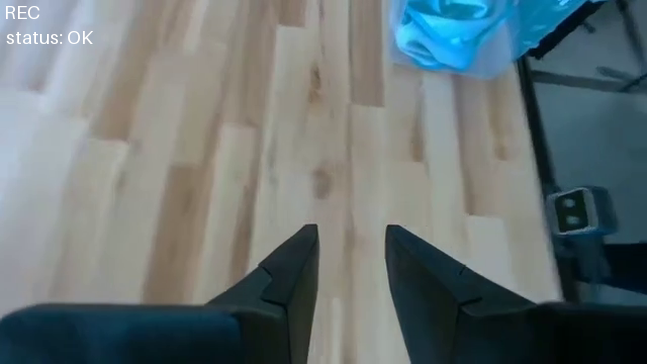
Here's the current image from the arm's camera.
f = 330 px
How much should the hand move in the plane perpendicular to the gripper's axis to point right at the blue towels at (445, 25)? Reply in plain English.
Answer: The offset is 11.6 centimeters right and 9.7 centimeters up.
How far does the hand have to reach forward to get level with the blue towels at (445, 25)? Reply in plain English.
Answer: I'd say 28.7 centimeters.
